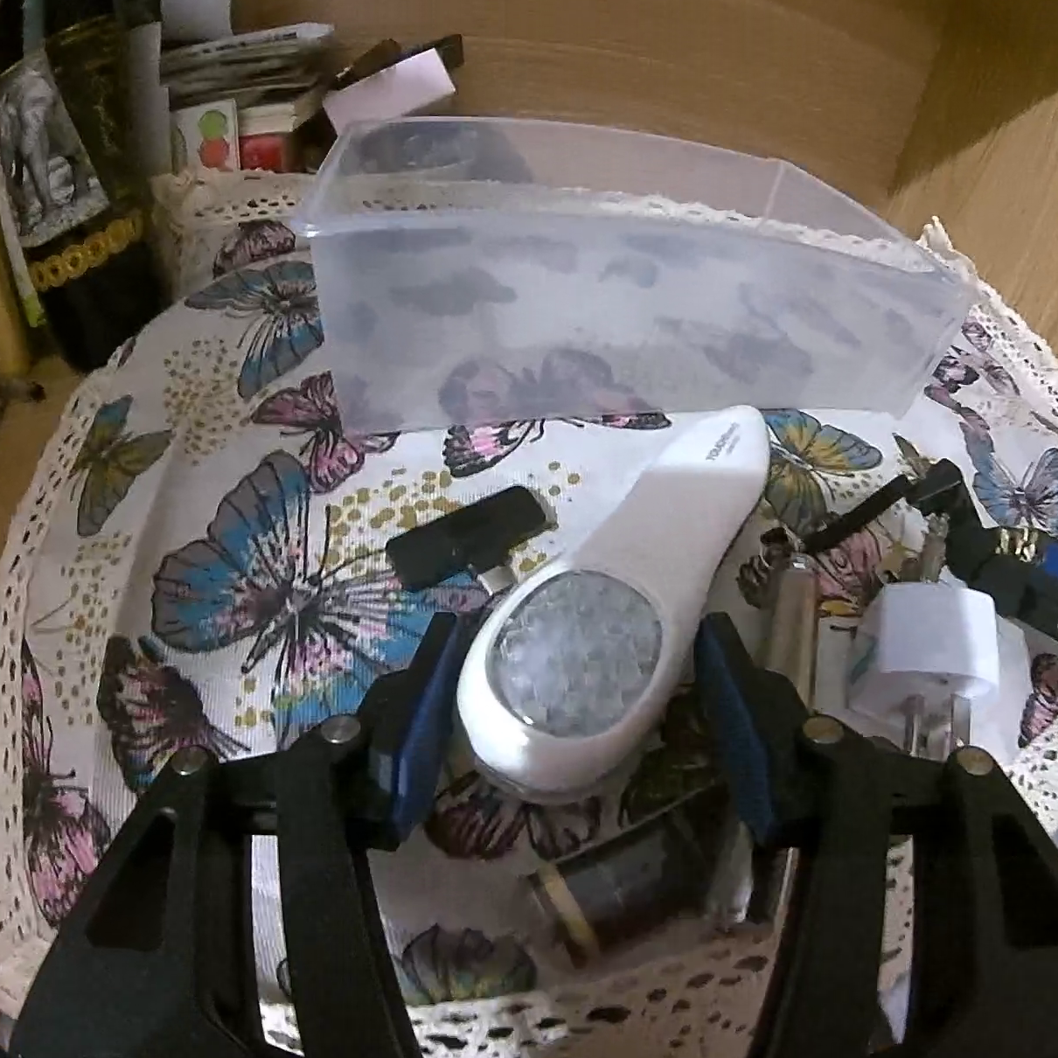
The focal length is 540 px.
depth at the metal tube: 126 mm
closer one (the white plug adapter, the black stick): The white plug adapter
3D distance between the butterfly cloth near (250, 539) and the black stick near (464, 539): 62 mm
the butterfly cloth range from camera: 128 mm
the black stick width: 20 mm
